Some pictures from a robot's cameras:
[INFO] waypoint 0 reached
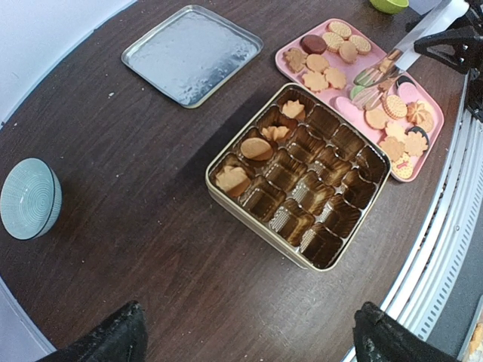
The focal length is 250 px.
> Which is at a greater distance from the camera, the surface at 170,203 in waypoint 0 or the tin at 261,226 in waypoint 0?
The surface at 170,203 in waypoint 0
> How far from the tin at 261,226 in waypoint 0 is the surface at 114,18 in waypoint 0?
50.2 cm
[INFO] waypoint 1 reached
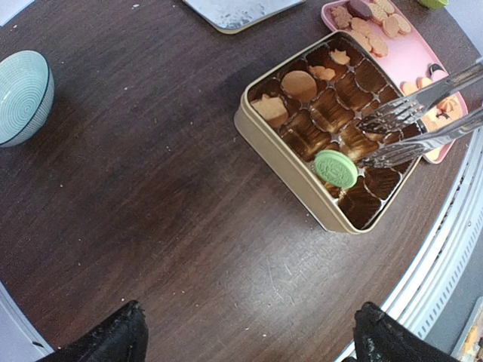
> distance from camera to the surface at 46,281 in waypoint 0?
27.7 cm
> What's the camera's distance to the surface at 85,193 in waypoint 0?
31.3 cm
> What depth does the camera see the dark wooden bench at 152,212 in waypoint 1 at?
24.3 cm
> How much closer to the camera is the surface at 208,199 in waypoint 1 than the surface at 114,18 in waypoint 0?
13.8 cm
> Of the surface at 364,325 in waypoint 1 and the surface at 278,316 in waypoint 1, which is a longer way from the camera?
The surface at 278,316 in waypoint 1
